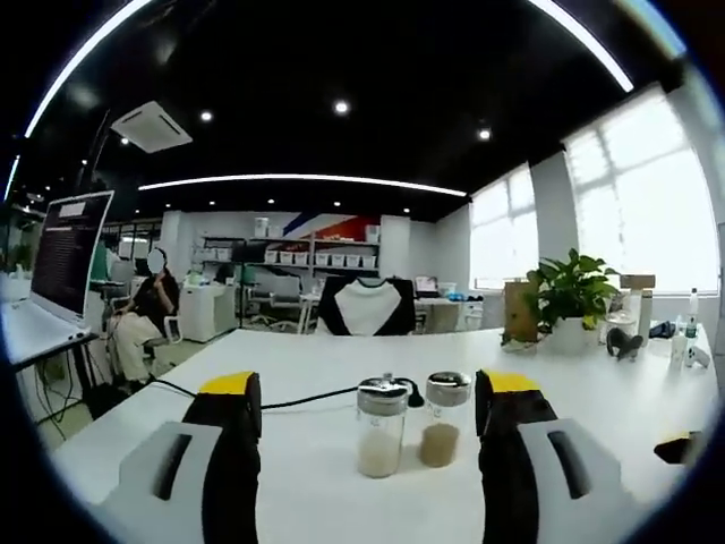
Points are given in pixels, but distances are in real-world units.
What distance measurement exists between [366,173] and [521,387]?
14.228 feet

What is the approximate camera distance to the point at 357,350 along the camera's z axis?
76.6cm

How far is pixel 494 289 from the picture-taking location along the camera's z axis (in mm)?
3412

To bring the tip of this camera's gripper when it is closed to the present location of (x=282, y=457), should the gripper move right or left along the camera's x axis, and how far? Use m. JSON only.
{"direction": "left", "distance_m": 0.110}

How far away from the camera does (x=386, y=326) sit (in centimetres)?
105.7

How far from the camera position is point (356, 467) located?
22.0 centimetres

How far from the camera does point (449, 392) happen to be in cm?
22.5

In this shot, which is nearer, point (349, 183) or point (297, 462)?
point (297, 462)

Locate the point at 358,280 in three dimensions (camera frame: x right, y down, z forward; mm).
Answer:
(-59, 56, 1205)

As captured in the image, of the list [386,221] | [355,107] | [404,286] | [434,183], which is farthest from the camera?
[386,221]

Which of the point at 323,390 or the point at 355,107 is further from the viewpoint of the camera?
the point at 355,107

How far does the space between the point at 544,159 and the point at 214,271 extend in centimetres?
624.3

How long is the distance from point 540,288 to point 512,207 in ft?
9.185

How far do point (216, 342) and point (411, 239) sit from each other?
5.108 m

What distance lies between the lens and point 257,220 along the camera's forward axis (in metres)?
4.775

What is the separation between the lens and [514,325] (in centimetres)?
87.2

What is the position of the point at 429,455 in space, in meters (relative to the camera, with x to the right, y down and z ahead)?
(0.074, 0.229, 0.221)

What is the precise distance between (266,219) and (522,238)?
4.927 meters

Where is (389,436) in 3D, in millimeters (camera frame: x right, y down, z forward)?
(20, 175, 205)

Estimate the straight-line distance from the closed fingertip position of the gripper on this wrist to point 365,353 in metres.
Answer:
0.663

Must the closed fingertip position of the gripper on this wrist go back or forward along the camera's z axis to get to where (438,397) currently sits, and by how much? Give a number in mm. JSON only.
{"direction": "forward", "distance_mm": 104}

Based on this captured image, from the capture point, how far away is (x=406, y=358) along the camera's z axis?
69.0 cm

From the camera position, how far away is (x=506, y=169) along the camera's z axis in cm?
296.7

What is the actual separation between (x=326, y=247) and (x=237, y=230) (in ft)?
7.055

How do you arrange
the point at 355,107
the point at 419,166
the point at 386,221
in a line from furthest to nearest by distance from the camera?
the point at 386,221 > the point at 419,166 > the point at 355,107

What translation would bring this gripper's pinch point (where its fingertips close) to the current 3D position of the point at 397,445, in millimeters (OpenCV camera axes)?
(33, 147, 88)

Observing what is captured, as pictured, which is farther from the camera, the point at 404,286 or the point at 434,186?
the point at 434,186
